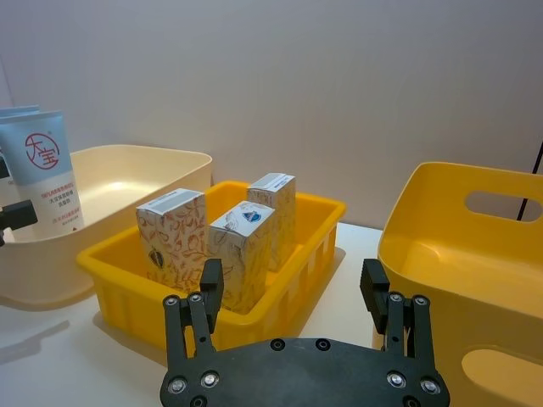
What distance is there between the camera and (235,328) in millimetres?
220

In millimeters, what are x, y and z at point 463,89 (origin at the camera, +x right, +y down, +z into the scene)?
(234, -140, 405)

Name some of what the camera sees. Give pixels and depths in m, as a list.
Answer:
- cartons (242, 254): 0.268 m

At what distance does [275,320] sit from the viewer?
271 mm

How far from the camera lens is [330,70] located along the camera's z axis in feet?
1.489

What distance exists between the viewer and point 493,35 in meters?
0.376

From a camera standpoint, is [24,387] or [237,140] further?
[237,140]

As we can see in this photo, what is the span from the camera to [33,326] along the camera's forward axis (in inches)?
12.01

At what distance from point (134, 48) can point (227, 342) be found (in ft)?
1.726

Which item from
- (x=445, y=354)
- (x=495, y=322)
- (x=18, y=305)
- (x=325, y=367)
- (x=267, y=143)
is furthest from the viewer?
(x=267, y=143)

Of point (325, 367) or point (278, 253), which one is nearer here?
point (325, 367)

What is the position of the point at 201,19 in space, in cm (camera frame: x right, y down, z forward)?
(-10.7, -27.7, 49.6)

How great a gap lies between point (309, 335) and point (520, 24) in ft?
1.325

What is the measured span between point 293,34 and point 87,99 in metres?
0.434

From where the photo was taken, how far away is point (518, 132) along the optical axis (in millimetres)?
399

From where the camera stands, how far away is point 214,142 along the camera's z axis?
56.6 centimetres

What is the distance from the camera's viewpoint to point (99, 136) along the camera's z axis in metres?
0.669

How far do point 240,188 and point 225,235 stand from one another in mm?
200
